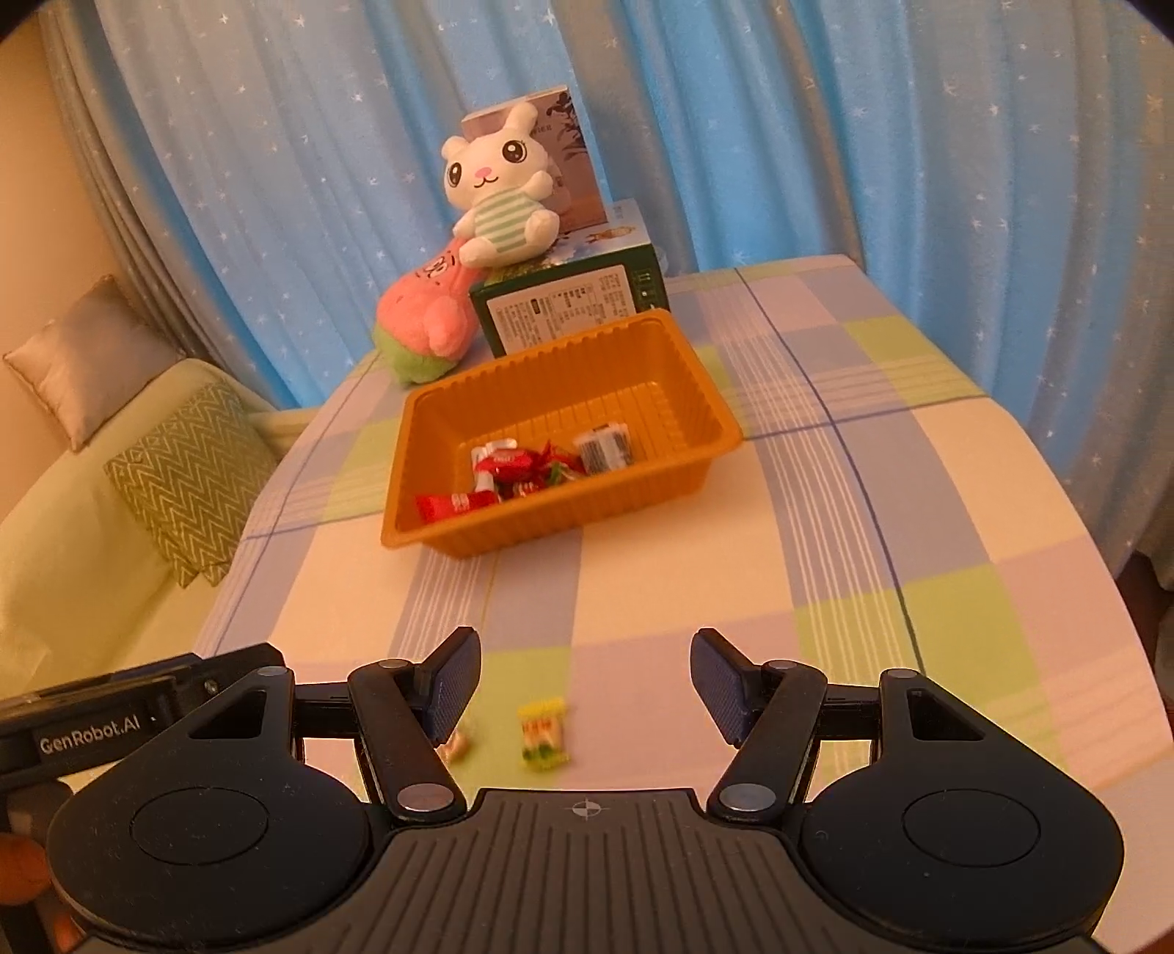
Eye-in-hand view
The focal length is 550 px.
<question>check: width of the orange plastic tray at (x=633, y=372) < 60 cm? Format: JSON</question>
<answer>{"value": true}</answer>
